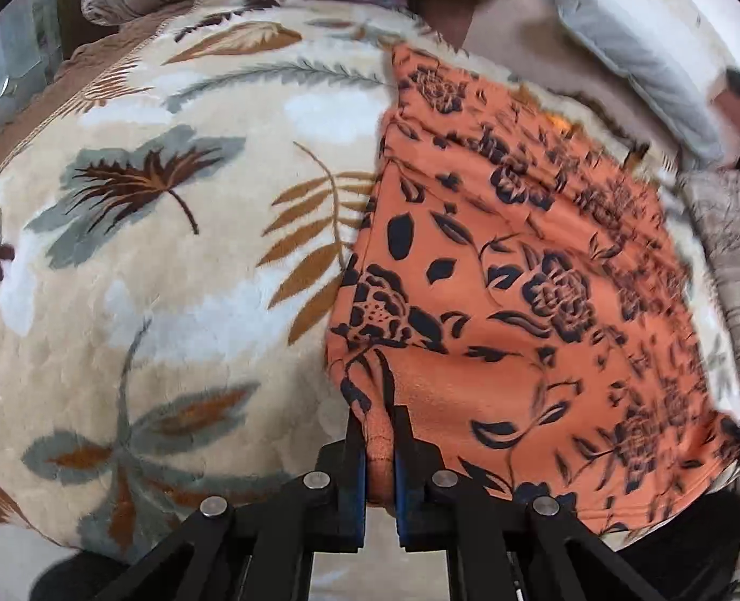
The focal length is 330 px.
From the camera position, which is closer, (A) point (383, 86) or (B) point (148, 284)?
(B) point (148, 284)

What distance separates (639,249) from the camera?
0.313 metres

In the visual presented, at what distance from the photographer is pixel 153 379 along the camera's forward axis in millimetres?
125

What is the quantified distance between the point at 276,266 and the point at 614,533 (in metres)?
0.288

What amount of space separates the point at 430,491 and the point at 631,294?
0.290 meters

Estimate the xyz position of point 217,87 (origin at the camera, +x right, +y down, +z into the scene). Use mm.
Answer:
(-142, -205, 238)

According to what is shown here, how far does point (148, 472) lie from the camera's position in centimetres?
10.8

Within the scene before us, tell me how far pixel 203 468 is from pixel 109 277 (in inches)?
4.40

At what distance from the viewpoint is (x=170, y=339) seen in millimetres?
135

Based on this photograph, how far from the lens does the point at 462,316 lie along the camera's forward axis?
18.1 centimetres

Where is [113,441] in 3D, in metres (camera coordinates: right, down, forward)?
(-0.120, 0.062, 0.107)

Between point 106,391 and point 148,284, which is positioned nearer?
point 106,391

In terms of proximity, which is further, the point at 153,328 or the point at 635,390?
the point at 635,390

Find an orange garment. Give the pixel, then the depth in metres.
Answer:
(525, 306), 0.196 metres

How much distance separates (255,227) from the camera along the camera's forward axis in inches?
6.89

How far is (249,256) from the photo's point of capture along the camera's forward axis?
0.543 feet

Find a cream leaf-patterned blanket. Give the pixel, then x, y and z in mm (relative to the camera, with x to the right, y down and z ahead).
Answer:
(160, 284), at (-107, -10, 144)

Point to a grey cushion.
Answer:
(638, 64)

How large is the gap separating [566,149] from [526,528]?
16.69 inches

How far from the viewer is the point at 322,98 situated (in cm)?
25.9
